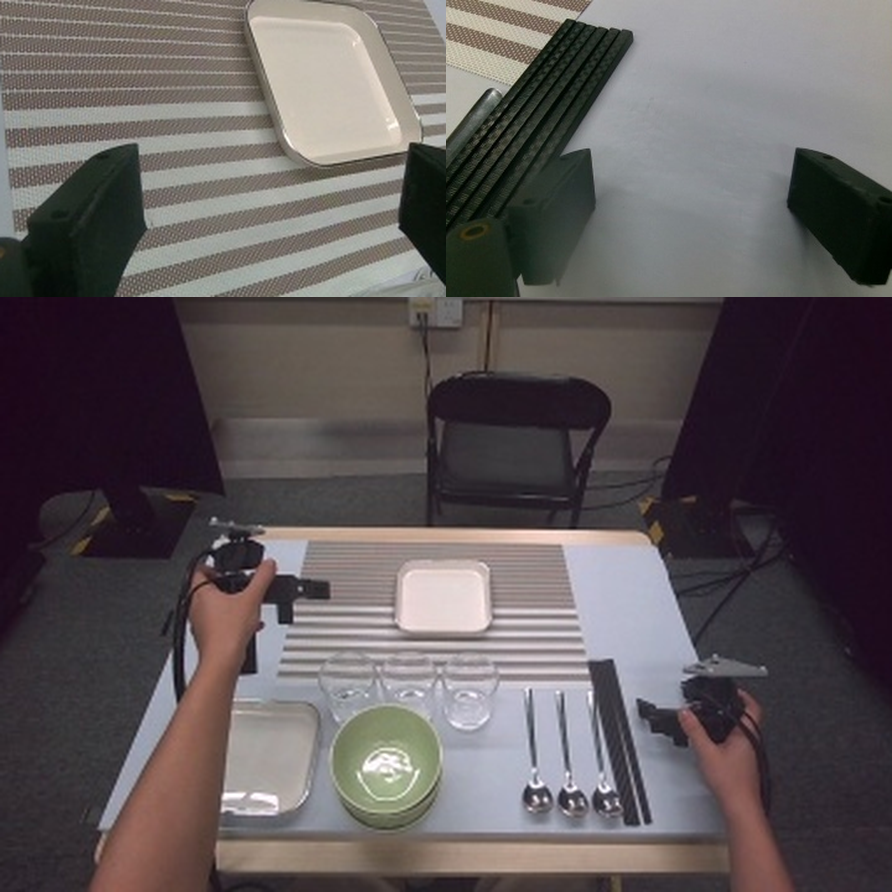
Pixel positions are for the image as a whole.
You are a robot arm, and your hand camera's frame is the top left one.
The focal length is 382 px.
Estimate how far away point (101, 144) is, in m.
0.226
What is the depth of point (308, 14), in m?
0.348
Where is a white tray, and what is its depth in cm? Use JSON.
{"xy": [323, 78], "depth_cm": 33.2}
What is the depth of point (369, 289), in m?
0.270
